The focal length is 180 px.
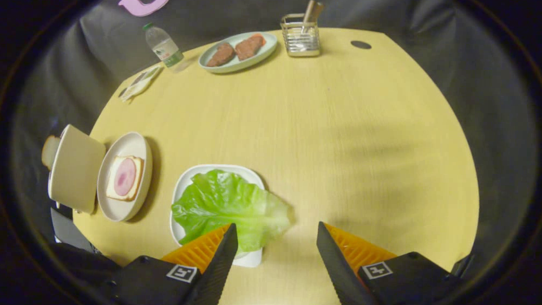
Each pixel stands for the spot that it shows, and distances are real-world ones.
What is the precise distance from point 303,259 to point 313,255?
0.52 inches

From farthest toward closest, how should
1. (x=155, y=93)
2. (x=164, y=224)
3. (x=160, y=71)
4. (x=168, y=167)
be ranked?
(x=160, y=71) > (x=155, y=93) > (x=168, y=167) > (x=164, y=224)

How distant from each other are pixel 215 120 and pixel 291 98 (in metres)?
0.14

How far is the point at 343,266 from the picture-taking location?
0.238 ft

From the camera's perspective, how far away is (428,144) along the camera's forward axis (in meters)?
0.21

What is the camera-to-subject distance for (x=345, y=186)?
212 mm

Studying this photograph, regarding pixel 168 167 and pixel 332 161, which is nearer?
pixel 332 161

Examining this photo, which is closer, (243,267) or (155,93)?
(243,267)

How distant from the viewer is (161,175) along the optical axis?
270 mm

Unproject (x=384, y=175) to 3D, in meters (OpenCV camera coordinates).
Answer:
(0.156, 0.035, 0.208)

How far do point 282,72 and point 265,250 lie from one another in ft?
1.20

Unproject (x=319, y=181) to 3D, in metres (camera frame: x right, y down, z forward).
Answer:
(0.062, 0.043, 0.221)

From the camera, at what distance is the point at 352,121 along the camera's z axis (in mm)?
256

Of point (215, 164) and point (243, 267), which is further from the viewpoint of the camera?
point (215, 164)

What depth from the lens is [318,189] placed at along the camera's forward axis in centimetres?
21.6

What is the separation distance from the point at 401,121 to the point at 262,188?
0.26 meters

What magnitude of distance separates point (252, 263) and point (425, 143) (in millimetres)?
333

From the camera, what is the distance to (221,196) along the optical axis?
207 mm

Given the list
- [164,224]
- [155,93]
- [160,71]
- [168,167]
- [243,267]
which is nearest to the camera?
[243,267]

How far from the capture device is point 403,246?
0.15 meters

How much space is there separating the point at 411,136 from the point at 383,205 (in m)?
0.14

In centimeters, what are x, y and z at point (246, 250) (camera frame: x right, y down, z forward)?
(-3.1, 13.0, 17.6)

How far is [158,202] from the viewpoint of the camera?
0.25m
